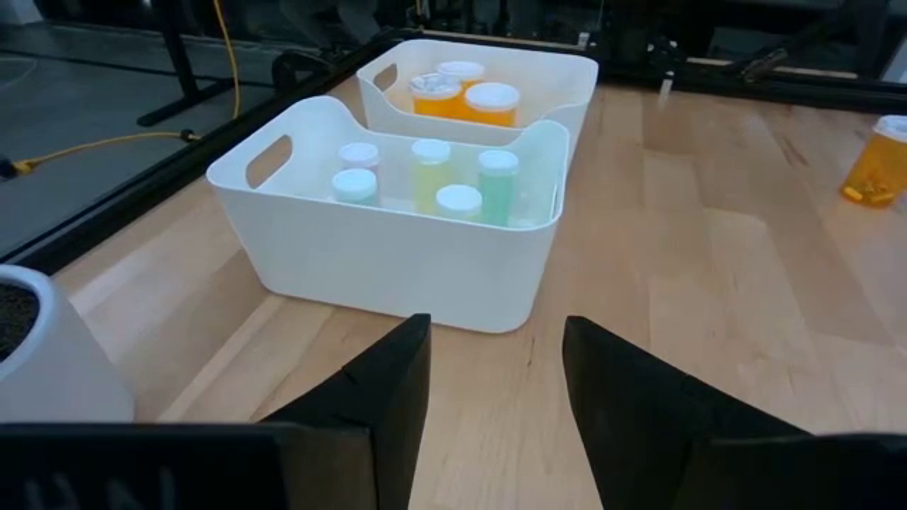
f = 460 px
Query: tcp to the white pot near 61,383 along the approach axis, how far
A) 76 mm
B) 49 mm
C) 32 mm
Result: B) 49 mm
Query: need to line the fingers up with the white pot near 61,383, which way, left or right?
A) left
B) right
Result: A) left
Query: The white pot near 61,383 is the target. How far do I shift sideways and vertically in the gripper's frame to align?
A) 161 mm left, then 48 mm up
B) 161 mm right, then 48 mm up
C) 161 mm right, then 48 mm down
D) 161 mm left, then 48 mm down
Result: D) 161 mm left, then 48 mm down
